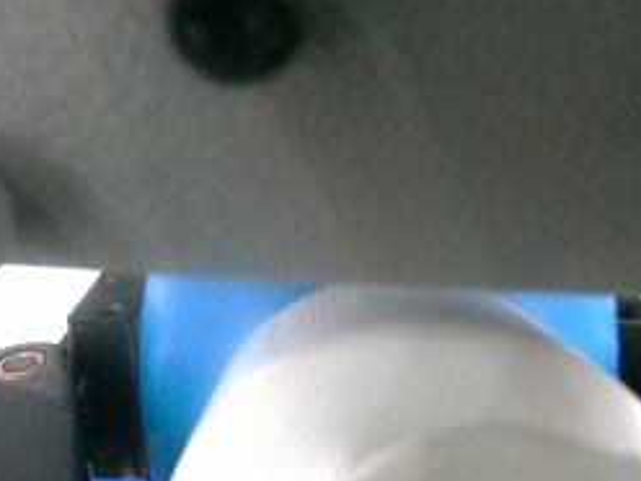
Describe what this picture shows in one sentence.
A blurry close-up shows a rounded white object with fine ridges along its edge in front of something bright blue, with a grey surface across the top and black parts at the sides.
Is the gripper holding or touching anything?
A white, round-edged object is right up close between the black parts at the sides, but it isn't clear whether it is being gripped.
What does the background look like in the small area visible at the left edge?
Plain bright white
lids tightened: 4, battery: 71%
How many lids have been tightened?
4 lids
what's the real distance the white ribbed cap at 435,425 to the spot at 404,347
Just about 1.0 centimeters.
